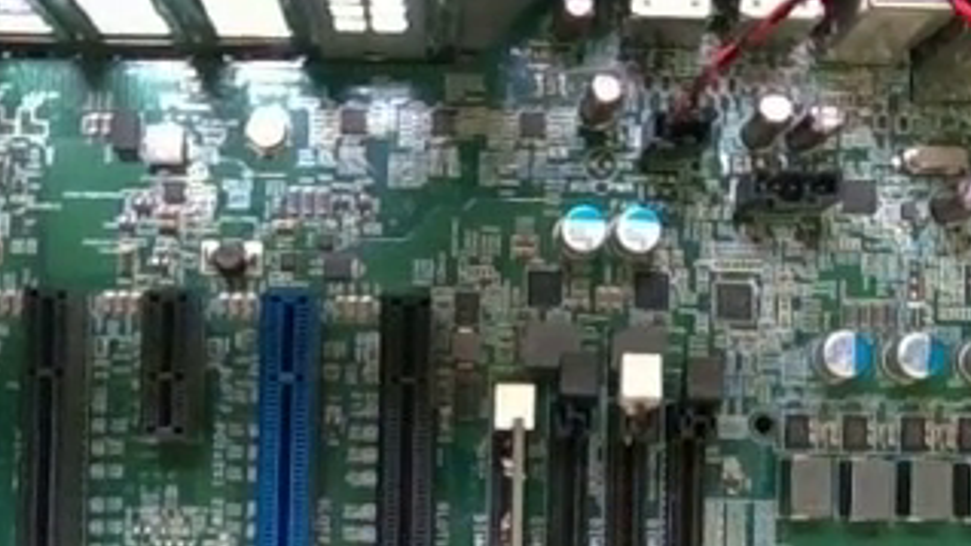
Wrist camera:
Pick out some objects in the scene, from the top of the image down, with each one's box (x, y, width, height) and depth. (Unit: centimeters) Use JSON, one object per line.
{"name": "silver capacitor", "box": [742, 92, 55, 61], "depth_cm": 20.1}
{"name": "silver capacitor", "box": [785, 104, 61, 49], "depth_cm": 20.0}
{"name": "black RAM slot", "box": [137, 287, 71, 155], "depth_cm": 20.3}

